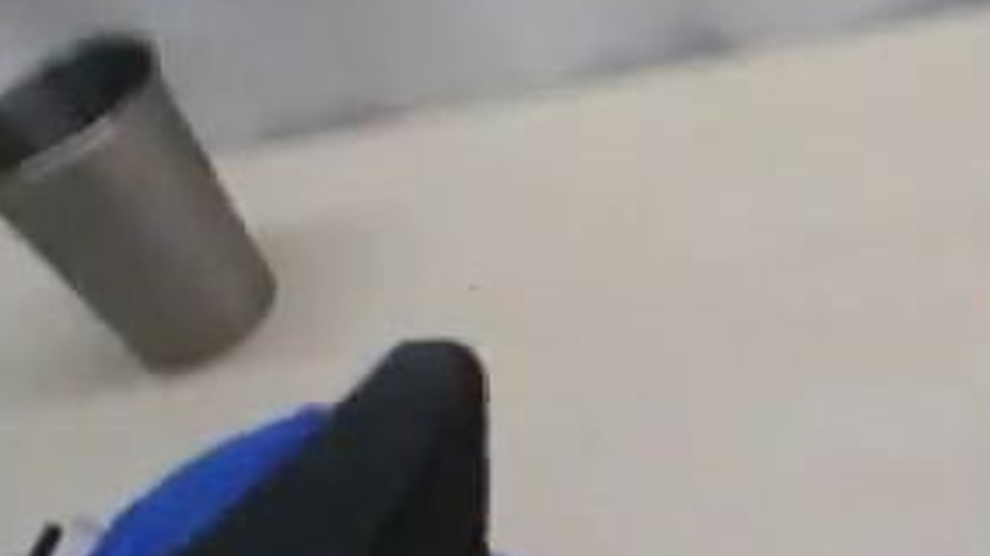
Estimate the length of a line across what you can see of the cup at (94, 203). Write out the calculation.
Physical span ≈ 12.6 cm
Opposite edges: (26, 72), (180, 366)
Span in pixels = √((180 - 26)² + (366 - 72)²) = 332 px
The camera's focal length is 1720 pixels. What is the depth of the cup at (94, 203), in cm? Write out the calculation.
Depth = focal length × physical span / span in pixels = 1720 × 12.6 / 332 = 65.3 cm
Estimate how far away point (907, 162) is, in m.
0.627
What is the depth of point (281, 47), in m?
0.791
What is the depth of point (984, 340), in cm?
54.8
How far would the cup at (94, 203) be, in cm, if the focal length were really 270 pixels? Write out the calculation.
Depth = focal length × physical span / span in pixels = 270 × 12.6 / 332 = 10.2 cm
